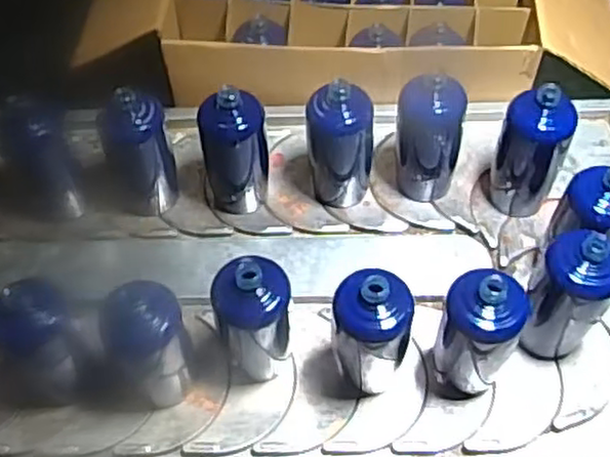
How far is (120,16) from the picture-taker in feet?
3.469

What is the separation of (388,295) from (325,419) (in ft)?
0.591

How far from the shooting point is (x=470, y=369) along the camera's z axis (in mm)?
789

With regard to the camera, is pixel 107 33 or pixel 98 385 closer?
pixel 98 385

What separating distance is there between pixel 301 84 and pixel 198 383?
1.513 ft

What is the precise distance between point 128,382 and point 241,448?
0.468ft

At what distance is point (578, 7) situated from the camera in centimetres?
110.1

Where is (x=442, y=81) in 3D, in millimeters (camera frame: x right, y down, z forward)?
(164, -176, 856)

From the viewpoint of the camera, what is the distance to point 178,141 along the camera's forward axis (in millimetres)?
1033

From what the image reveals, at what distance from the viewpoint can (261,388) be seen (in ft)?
2.732

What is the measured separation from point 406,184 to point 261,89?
0.262m

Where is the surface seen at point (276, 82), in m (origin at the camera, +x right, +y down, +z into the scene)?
(-0.042, -0.214, 1.048)

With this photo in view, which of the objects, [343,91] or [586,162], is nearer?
[343,91]

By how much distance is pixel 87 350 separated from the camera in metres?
0.762

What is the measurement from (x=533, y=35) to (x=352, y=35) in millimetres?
261

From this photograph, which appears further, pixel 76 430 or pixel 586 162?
pixel 586 162

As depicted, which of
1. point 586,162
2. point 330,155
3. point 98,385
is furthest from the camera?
point 586,162

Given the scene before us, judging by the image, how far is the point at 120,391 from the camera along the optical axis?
0.780 meters

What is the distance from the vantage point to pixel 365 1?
1.086 m

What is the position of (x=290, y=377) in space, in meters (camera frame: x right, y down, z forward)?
(-0.017, 0.174, 0.835)

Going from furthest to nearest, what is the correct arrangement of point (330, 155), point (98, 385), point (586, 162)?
point (586, 162), point (330, 155), point (98, 385)

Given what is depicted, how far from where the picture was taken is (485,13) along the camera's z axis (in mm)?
1104

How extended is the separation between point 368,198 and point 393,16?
273 mm
